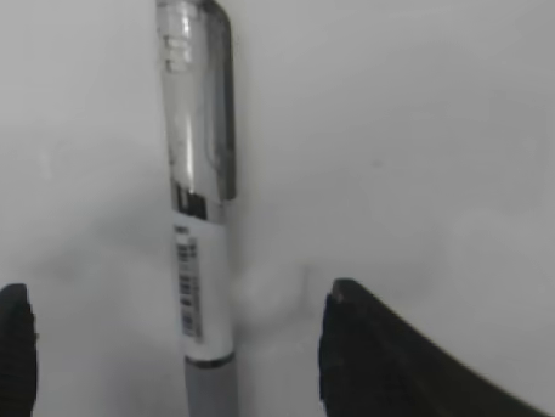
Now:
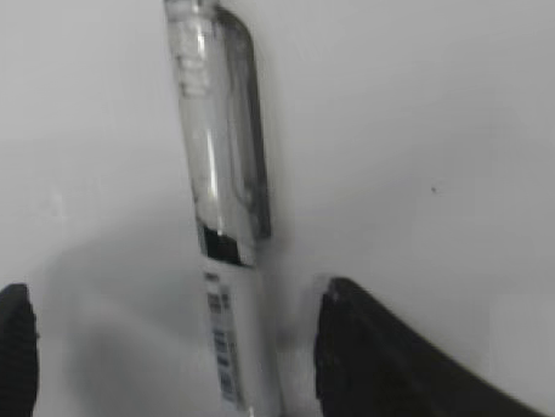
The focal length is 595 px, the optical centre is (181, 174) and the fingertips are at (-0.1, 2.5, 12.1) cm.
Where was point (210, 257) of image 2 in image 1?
[181, 212]
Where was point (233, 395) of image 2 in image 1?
[193, 331]
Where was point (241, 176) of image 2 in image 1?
[212, 143]
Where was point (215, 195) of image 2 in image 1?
[189, 158]
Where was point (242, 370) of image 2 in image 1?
[203, 309]
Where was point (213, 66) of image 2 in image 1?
[195, 46]
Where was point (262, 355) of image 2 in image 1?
[221, 297]
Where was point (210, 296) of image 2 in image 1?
[179, 246]
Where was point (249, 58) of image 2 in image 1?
[227, 41]
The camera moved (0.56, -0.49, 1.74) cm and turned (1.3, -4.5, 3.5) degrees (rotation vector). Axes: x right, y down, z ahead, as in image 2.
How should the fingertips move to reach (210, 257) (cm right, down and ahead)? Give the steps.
In image 1: (181, 212)
Lens distortion: small
Corrected for the turn = (181, 212) rotated by (-1.3, 4.5, -3.5) degrees = (231, 224)
Shift in y = 224 - 257 = -33 px
Pixels from centre = 224 - 174 = 50 px
Depth = (focal length · move down - pixels from centre · move ahead) / shift = (595 · (-0.49) - 50 · 1.74) / (-33) = (-291.55 - 87) / (-33) = -378.55 / (-33) = 11.5 cm
Right of the camera = (x - centre x) · depth / focal length = (210 - 181) · 11.5 / 595 = 0.6 cm
Down from the camera = (y - centre y) · depth / focal length = (257 - 174) · 11.5 / 595 = 1.6 cm
Offset = (right, down, depth) - fingertips = (0.6, 1.6, 11.5) - (-0.1, 2.5, 12.1) = (0.7, -0.9, -0.6) cm
Between the fingers? maybe
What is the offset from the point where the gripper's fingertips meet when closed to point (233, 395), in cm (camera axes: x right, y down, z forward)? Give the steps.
In image 1: (193, 331)
Lens distortion: small
Corrected for the turn = (193, 331) rotated by (-1.3, 4.5, -3.5) degrees = (250, 344)
Shift in y = 344 - 395 = -51 px
Pixels from centre = 344 - 174 = 170 px
Depth = (focal length · move down - pixels from centre · move ahead) / shift = (595 · (-0.49) - 170 · 1.74) / (-51) = (-291.55 - 295.8) / (-51) = -587.35 / (-51) = 11.5 cm
Right of the camera = (x - centre x) · depth / focal length = (233 - 181) · 11.5 / 595 = 1.0 cm
Down from the camera = (y - centre y) · depth / focal length = (395 - 174) · 11.5 / 595 = 4.3 cm
Offset = (right, down, depth) - fingertips = (1.0, 4.3, 11.5) - (-0.1, 2.5, 12.1) = (1.1, 1.8, -0.6) cm
Between the fingers? maybe
